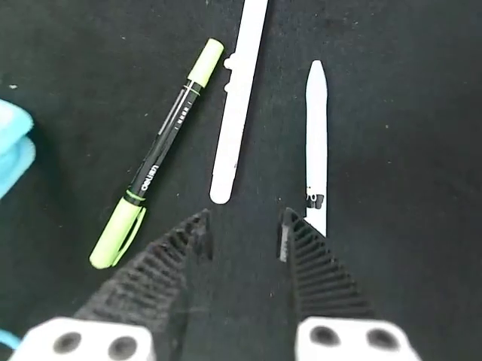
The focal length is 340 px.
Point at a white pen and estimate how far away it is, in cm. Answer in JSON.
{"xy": [316, 143], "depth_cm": 19.8}
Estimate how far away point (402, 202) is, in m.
0.205
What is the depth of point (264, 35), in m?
0.199
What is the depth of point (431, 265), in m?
0.207
